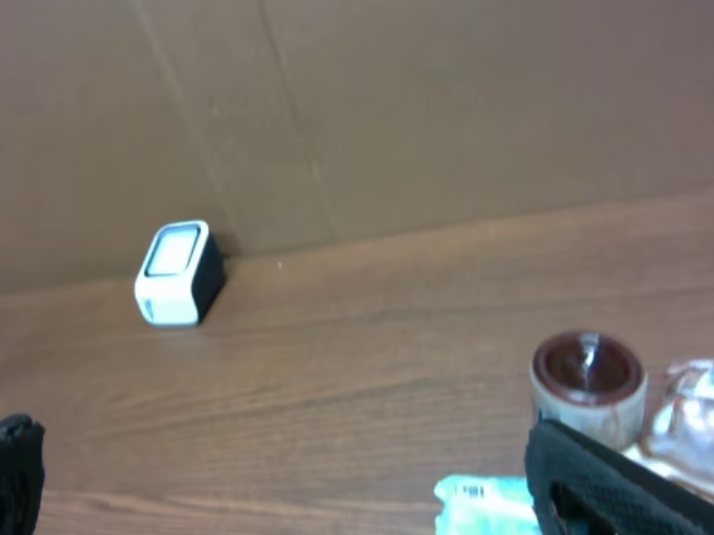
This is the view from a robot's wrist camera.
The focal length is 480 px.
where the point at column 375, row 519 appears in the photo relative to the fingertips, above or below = below
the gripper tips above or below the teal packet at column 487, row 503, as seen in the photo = above
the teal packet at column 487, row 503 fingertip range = 287 mm
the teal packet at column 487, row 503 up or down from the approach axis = down
